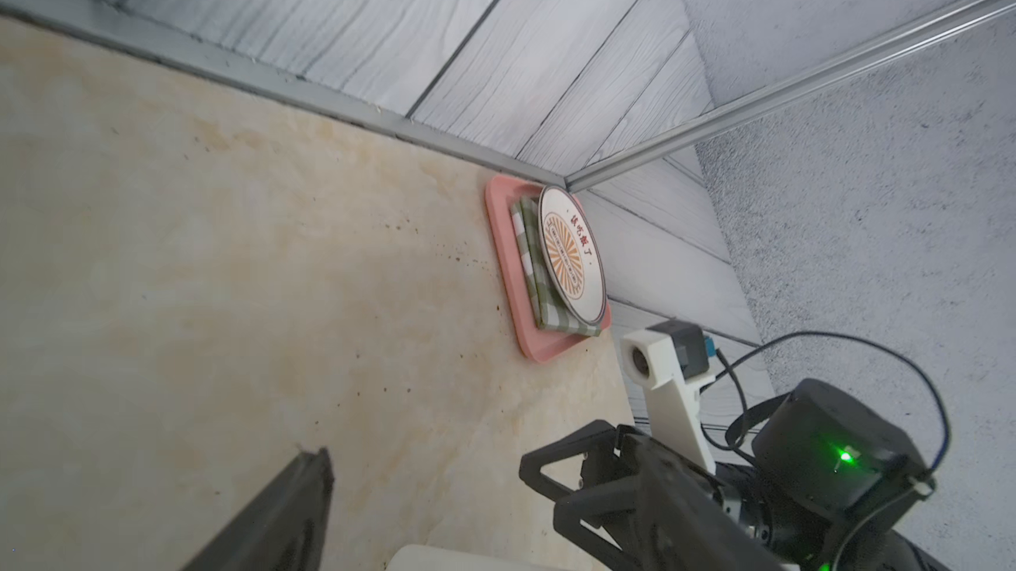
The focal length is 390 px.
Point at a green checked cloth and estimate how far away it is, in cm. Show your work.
Pixel: (555, 316)
Edges: (510, 210), (572, 333)
Size in the image = √((572 - 510)² + (333 - 210)²) = 138 px
Actual size ≈ 17.0 cm
Distance from the camera = focal length × actual size / size in the image = 390 × 17.0 / 138 = 48.0 cm
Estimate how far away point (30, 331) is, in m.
0.156
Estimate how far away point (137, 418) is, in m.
0.174
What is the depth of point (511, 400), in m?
0.412
